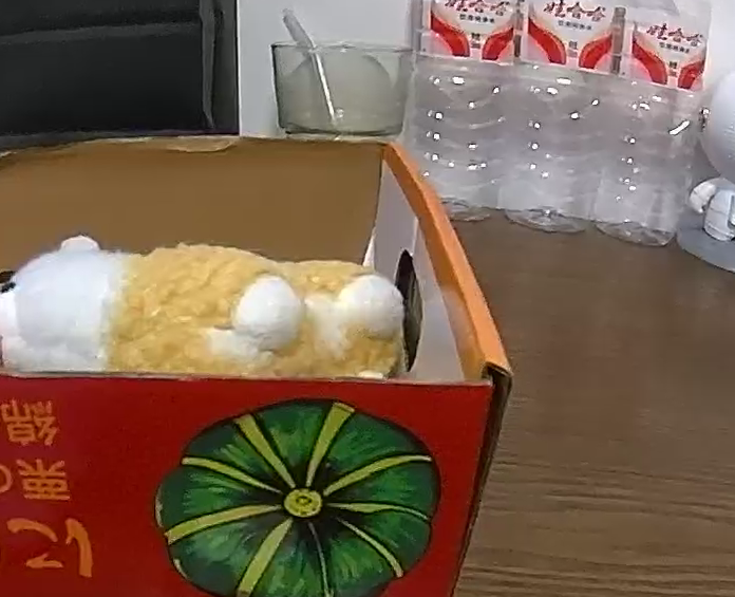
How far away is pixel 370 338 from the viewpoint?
23.9cm

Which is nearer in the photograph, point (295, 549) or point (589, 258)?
point (295, 549)

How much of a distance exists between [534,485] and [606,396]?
7.9 cm

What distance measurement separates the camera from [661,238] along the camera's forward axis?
51.8 centimetres

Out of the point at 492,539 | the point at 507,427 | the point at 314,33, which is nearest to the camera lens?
the point at 492,539

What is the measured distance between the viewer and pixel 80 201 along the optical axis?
1.172ft

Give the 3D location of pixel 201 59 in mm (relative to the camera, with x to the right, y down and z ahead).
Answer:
(-85, -133, 411)

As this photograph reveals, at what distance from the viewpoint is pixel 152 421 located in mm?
148

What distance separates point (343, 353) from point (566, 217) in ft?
1.076

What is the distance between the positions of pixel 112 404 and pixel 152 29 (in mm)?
317

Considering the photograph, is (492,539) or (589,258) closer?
(492,539)

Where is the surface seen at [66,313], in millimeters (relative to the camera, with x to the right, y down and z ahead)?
(-87, 2, 218)

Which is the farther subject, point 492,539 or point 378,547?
point 492,539

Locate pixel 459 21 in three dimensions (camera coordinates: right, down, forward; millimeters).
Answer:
(60, -171, 460)

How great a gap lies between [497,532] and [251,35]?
1.341ft

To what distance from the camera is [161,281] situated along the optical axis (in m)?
0.207

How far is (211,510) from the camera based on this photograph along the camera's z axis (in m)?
0.158

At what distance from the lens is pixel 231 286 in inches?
8.03

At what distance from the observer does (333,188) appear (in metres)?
0.365

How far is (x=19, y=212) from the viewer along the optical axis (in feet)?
1.168

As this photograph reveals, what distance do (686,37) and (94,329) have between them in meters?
0.416

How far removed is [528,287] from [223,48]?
23.2cm

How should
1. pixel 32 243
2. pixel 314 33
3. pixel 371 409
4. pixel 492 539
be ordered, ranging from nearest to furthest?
pixel 371 409, pixel 492 539, pixel 32 243, pixel 314 33
